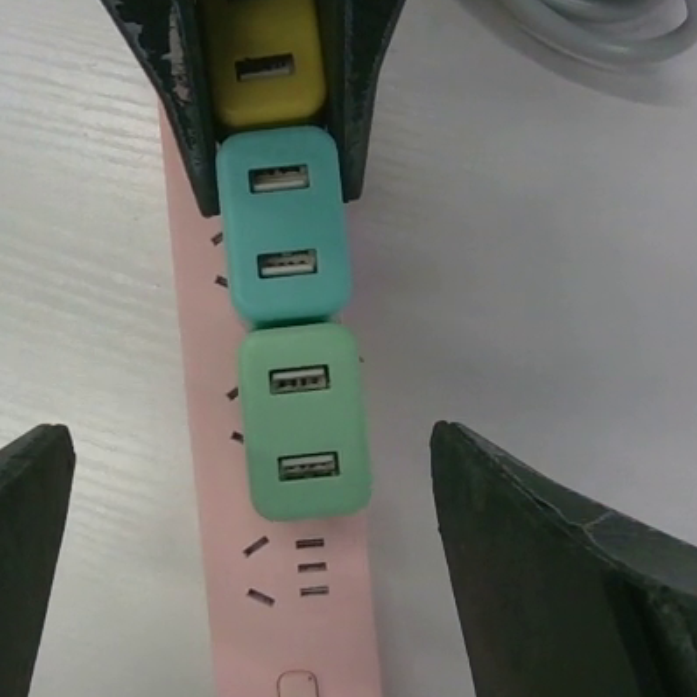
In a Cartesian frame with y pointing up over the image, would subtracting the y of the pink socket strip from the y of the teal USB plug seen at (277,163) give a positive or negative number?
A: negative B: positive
B
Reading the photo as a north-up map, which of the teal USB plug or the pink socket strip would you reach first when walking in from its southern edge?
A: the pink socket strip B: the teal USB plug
A
